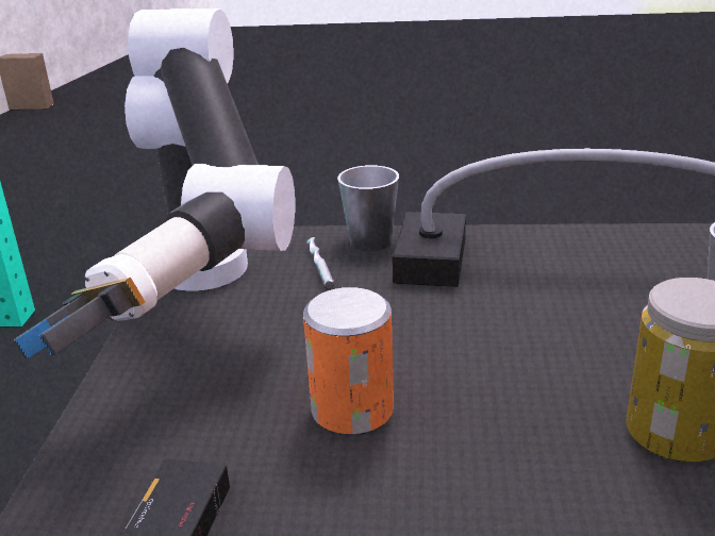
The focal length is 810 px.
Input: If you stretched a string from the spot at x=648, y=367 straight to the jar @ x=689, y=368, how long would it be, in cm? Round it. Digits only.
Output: 3
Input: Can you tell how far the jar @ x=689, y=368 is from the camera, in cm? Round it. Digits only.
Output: 61
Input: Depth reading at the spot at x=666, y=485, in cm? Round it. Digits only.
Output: 64
